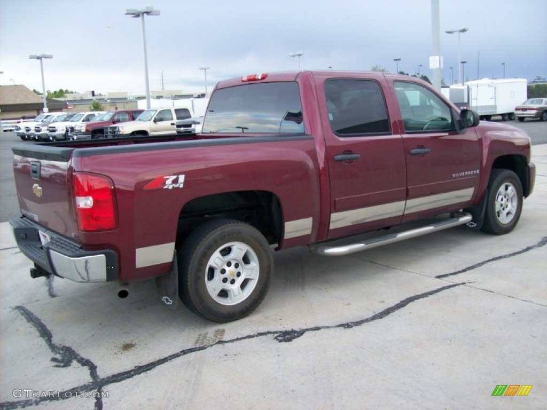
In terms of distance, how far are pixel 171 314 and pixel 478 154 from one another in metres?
3.81

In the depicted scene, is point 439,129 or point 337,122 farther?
point 439,129

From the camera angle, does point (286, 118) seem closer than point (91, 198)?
No

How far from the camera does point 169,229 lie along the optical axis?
373cm

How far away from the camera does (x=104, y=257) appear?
11.4 ft

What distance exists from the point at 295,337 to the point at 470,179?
122 inches

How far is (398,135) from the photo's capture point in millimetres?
5125

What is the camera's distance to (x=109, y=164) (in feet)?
11.3

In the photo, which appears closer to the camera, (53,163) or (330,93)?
(53,163)

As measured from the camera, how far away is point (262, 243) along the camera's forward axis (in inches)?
165

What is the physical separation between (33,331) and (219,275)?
1597 mm

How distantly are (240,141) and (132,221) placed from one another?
108 cm

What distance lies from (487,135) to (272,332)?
367 cm

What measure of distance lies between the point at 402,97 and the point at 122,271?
10.9 ft

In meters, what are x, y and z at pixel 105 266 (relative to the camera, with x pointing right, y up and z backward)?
(-1.12, -0.41, -3.51)

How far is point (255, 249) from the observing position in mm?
4172

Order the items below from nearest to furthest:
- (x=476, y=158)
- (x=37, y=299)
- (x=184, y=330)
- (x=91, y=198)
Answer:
(x=91, y=198)
(x=184, y=330)
(x=37, y=299)
(x=476, y=158)

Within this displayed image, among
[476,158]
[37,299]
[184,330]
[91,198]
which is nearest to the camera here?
[91,198]

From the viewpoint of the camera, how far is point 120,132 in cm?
2327

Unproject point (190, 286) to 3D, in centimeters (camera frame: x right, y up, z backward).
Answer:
(-61, -60, -388)

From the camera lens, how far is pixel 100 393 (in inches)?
128

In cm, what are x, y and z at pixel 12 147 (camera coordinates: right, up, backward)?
(-222, 49, -448)

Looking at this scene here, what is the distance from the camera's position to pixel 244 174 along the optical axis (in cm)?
404
